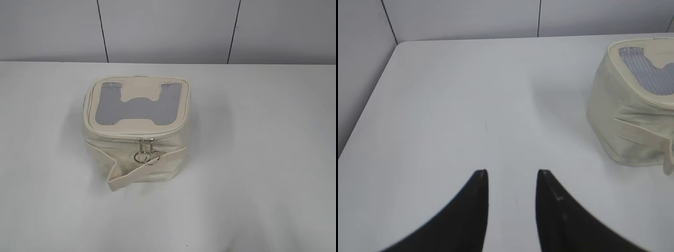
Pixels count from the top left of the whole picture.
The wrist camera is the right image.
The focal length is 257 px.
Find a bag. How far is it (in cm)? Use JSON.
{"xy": [629, 126], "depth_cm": 35.6}
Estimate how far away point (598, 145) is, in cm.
44.4
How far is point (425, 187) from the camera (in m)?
0.40
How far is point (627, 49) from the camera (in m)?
0.39
